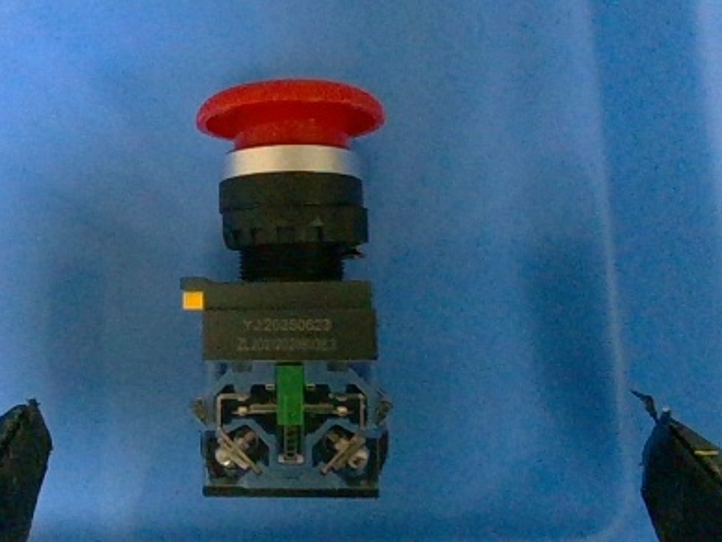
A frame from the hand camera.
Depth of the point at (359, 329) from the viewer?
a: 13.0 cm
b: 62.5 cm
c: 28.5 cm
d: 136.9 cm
a: 13.0 cm
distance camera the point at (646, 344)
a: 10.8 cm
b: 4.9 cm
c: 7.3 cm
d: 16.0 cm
d: 16.0 cm
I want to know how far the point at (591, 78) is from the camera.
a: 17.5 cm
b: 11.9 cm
a: 17.5 cm
